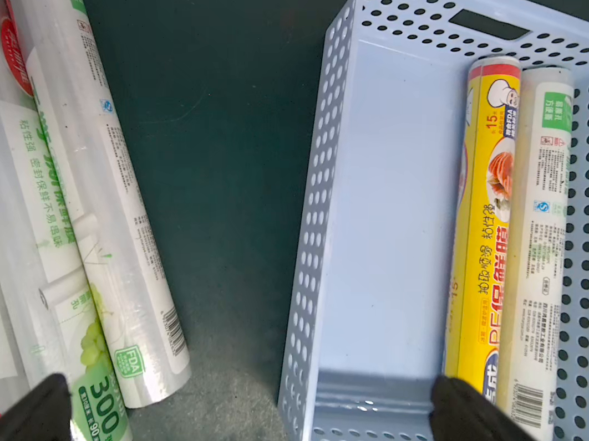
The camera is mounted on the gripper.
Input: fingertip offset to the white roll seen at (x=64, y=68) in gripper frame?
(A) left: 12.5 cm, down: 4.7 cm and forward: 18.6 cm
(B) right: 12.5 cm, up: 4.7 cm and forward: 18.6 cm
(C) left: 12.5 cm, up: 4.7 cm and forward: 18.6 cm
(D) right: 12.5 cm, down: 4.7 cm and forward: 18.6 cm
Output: C
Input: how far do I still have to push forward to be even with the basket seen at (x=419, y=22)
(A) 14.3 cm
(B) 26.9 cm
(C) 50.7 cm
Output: B
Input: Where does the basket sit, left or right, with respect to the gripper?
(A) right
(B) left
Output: A
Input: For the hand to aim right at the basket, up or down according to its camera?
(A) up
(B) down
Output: A
